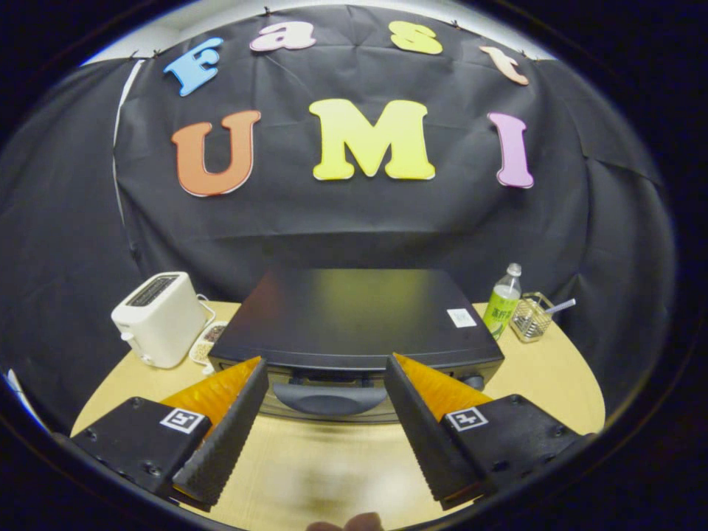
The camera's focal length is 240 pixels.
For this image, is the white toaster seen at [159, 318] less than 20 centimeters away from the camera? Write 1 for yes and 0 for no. 0
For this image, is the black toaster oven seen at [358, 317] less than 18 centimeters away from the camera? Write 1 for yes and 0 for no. 0
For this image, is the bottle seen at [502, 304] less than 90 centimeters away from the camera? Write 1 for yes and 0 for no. 1
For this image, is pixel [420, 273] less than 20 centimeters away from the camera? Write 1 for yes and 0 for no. 0
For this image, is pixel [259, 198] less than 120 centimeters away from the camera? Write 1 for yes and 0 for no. 1
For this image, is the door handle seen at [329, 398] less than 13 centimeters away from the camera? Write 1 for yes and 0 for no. 0
